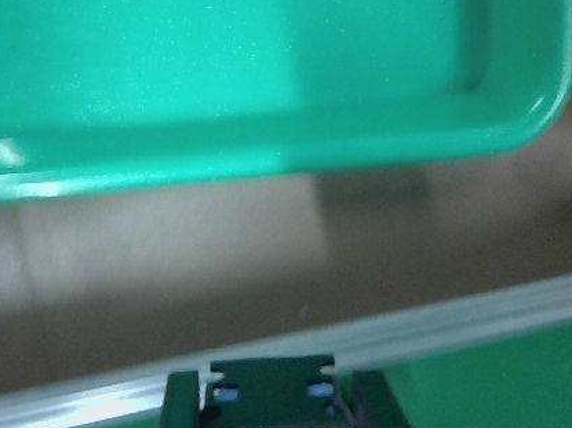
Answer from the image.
- depth order point (x=241, y=414) vs point (x=421, y=91) - farther: point (x=421, y=91)
- Distance (point (x=110, y=282), point (x=241, y=414)) (centimetres): 14.1
- viewer distance to point (x=164, y=335) (centimetres): 27.0
- lens-to-point (x=142, y=201) distance (centimetres): 25.7
- point (x=214, y=252) to point (x=164, y=335) dist (centimetres): 4.2
